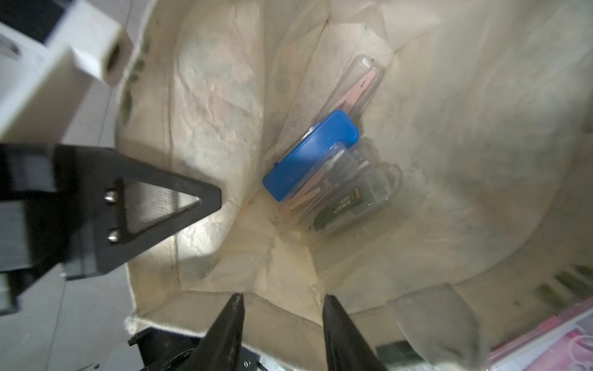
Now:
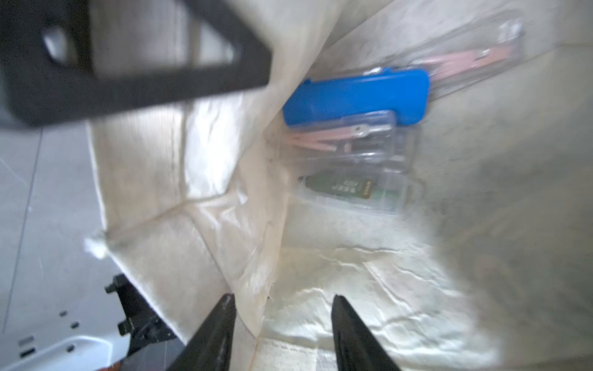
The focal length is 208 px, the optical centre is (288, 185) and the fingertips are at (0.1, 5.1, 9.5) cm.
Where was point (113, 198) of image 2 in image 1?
[139, 291]
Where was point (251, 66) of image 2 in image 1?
[208, 203]
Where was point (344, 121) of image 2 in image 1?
[314, 169]
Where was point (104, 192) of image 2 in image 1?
[133, 289]
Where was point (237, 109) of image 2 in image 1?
[205, 223]
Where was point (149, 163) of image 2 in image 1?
[157, 268]
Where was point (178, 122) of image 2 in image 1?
[173, 240]
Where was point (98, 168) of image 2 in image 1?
[129, 277]
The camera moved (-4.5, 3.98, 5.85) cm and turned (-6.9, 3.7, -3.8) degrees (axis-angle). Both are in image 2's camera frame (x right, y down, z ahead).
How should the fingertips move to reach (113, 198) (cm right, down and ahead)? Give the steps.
Match in image 1: (139, 291)
Lens distortion: small, but non-square pixels can throw off triangulation
Estimated depth: about 8.1 cm
Right of the camera = (x - centre x) * depth / focal length = (113 - 288) * 8.1 / 208 = -6.8 cm
Down from the camera = (y - centre y) * depth / focal length = (198 - 185) * 8.1 / 208 = 0.5 cm
Offset = (right, down, depth) - fingertips = (-6.8, 0.5, 8.1) - (0.1, 5.1, 9.5) = (-6.9, -4.6, -1.4) cm
Between the fingers? no
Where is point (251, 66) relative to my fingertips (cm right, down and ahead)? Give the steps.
Match in image 1: (208, 203)
Lens distortion: small, but non-square pixels can throw off triangulation
Estimated depth: about 8.4 cm
Right of the camera: about -1.5 cm
Down from the camera: about -4.5 cm
Offset = (right, down, depth) - fingertips = (-1.5, -4.5, 8.4) - (0.1, 5.1, 9.5) = (-1.6, -9.6, -1.1) cm
Between the fingers? no
